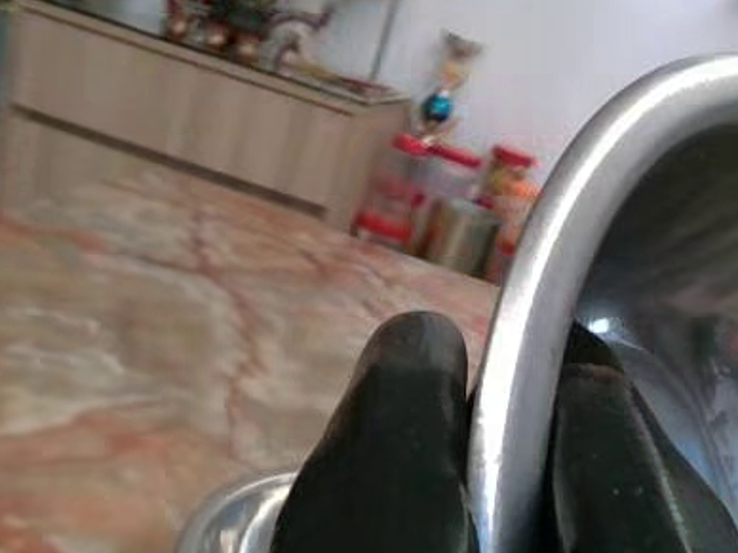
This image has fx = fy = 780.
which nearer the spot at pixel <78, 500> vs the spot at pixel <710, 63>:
the spot at pixel <710, 63>
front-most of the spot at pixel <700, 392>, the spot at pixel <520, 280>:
the spot at pixel <520, 280>
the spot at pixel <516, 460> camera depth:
6.6 cm
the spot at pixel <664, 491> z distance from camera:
6.1 cm
